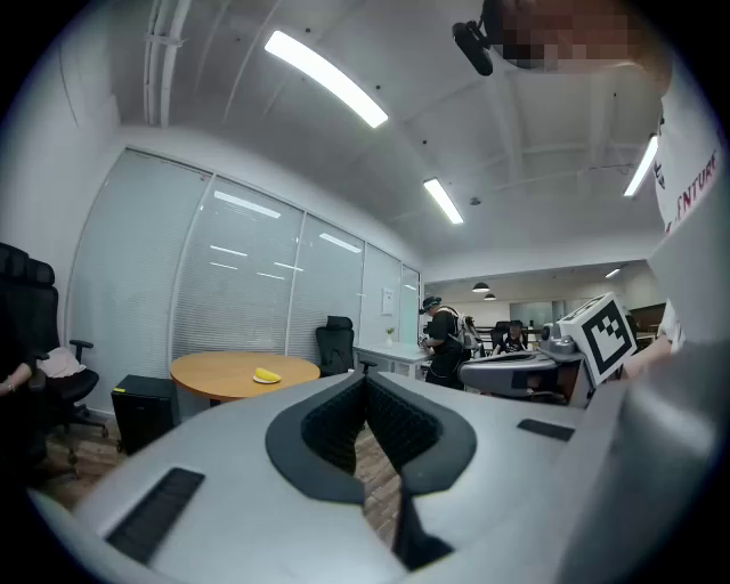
How far off is the corn cob located at (266,375) from whoever took this picture?
[a] 79 cm
[b] 50 cm
[c] 125 cm
[d] 32 cm
[a]
In this picture, how far from the camera is the point at (479,238)?
[a] 333 cm
[b] 216 cm
[a]
Where along the depth axis is the point at (243,226), counting from the camera?
[a] 141 cm
[b] 96 cm
[a]
